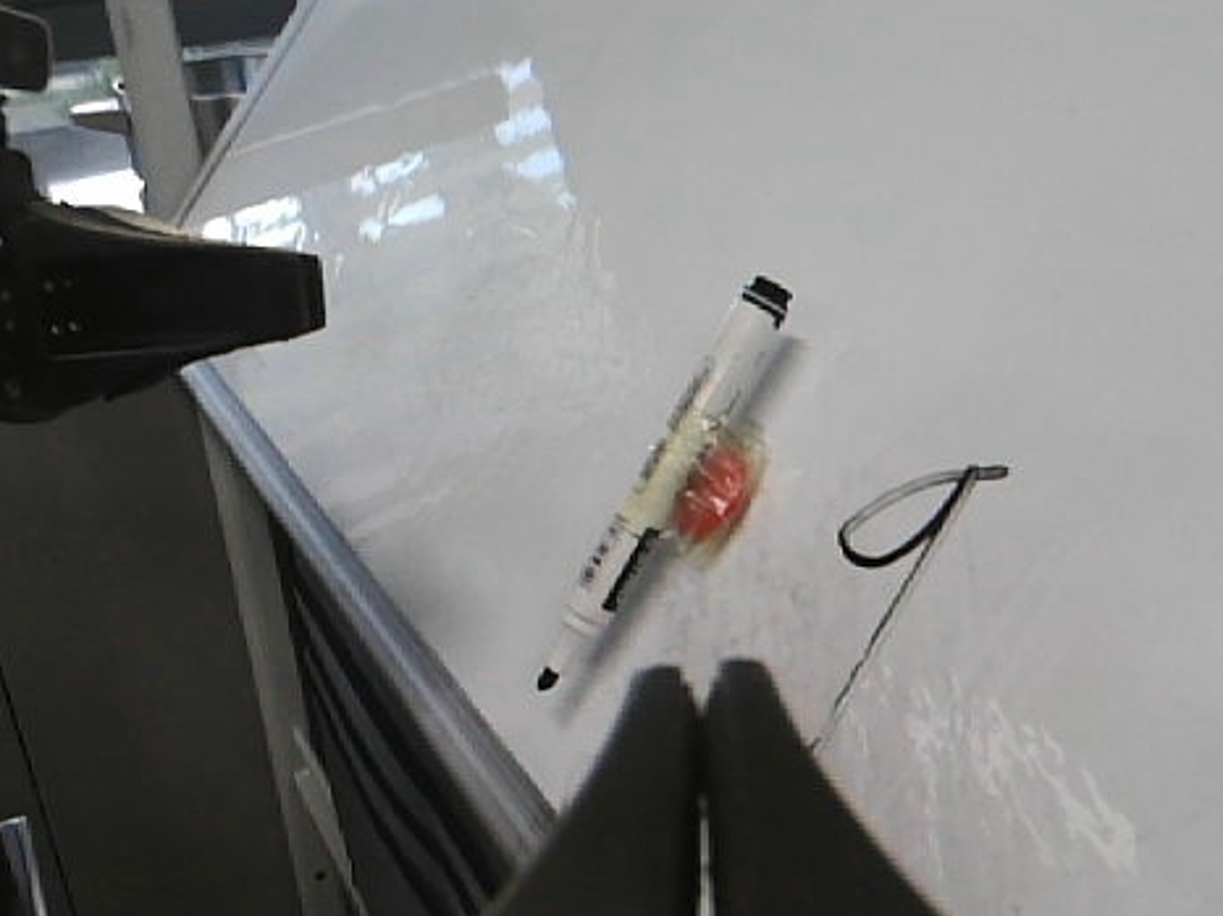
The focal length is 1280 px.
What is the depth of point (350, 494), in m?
0.549
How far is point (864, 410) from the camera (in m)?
0.353
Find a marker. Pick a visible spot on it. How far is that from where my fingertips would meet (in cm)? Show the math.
Where the fingertips would meet: at (705, 757), depth ~ 11.7 cm
Marker: at (749, 337), depth ~ 36.3 cm
Ahead = object depth - fingertip depth = 36.3 - 11.7 = 24.6 cm
Right of the fingertips ~ 1.4 cm
Down from the fingertips ~ -5.2 cm
Distance = sqrt(ahead**2 + right**2 + down**2) = sqrt(24.6**2 + 1.4**2 + (-5.2)**2) = 25.2 cm
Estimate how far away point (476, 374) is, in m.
0.511
